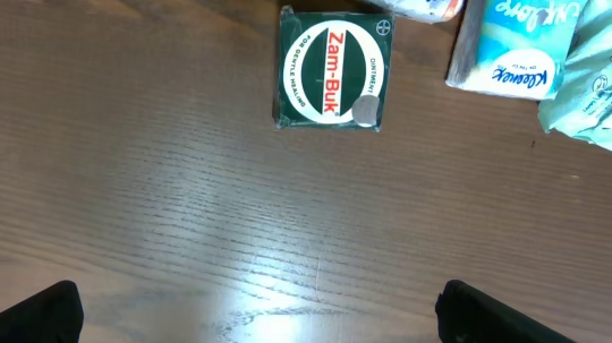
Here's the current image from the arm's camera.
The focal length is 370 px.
Teleop here, how wide is the green packet so I can set the jaws? Reply in plain English.
Somewhere near 0.059 m.
Kindly provide the distance between the teal pack seen at <576, 114> and the green packet seen at <334, 60>. Reply in plain English.
It comes to 0.137 m.
Where along the depth axis is the green packet, counting from the camera? Reply in plain English.
About 0.199 m from the camera.
What's the depth to the teal pack seen at <576, 114>? Reply in plain English.
About 0.200 m.
